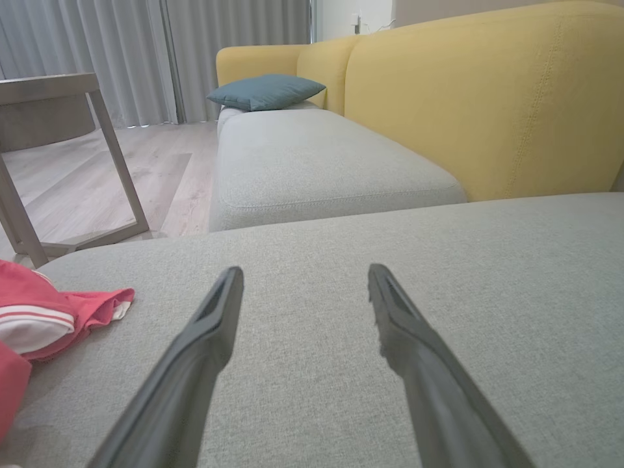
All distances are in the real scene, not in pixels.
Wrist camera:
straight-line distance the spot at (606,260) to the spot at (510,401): 245 mm
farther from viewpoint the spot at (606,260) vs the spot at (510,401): the spot at (606,260)
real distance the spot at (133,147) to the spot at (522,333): 2896 mm
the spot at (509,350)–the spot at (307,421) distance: 164 mm
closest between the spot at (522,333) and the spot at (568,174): the spot at (522,333)
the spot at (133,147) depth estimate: 2532 mm
